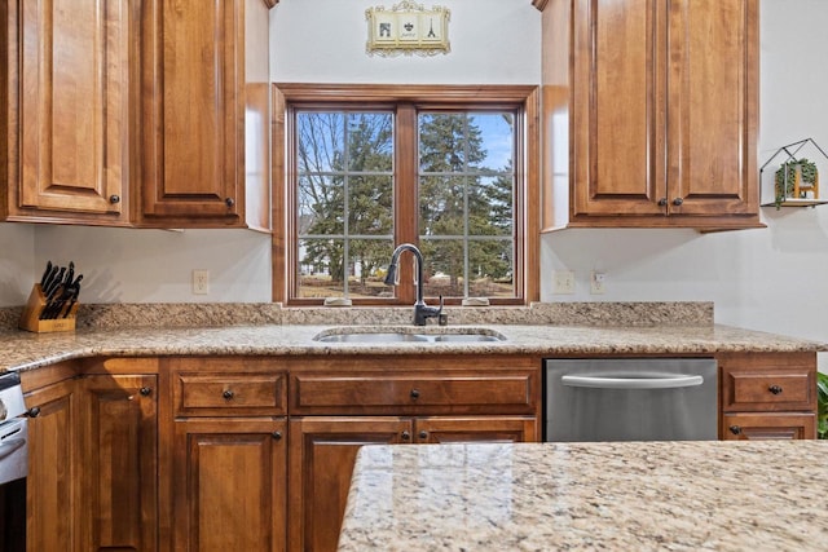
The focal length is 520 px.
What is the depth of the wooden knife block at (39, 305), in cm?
218.6
